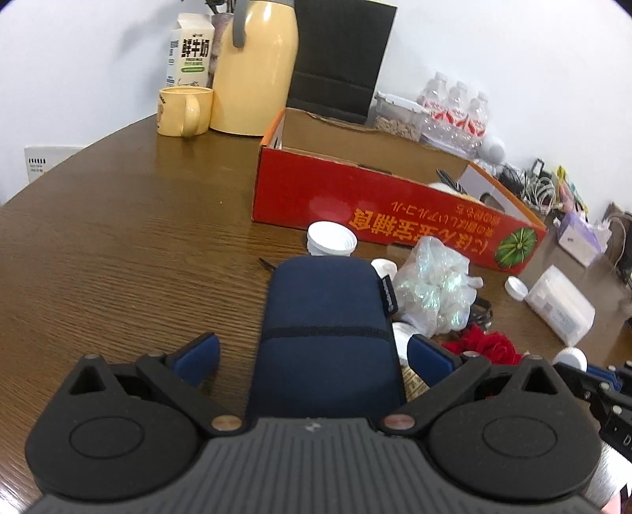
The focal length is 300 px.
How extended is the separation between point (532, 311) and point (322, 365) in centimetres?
26.7

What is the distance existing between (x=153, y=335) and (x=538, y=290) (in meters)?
0.34

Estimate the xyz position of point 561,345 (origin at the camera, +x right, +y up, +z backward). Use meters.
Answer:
(0.259, -0.084, -0.219)

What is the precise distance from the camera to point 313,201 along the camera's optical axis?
0.24m

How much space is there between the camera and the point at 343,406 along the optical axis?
11.0cm

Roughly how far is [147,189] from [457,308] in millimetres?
303

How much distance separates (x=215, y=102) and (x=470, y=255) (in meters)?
0.46

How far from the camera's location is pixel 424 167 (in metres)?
0.45

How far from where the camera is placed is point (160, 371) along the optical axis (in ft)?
0.26

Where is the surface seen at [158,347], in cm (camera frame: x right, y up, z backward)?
(-8.7, -4.6, -14.4)

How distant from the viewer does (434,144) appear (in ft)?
1.86

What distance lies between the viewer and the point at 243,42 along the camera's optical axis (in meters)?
0.35

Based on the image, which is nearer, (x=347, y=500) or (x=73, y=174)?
(x=347, y=500)

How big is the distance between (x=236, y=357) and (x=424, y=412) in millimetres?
115

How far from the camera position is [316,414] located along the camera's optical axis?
0.348ft

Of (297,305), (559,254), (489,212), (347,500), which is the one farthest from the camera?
(559,254)

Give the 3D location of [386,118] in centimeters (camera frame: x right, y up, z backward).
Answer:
(15.1, 30.6, -54.9)

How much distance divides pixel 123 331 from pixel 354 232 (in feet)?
0.67

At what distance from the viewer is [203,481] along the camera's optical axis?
39mm

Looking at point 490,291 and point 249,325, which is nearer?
point 249,325

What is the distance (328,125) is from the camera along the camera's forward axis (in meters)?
0.41

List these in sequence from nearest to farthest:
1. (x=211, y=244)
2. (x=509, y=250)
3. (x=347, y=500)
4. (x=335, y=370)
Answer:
1. (x=347, y=500)
2. (x=335, y=370)
3. (x=211, y=244)
4. (x=509, y=250)

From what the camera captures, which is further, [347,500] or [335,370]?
[335,370]
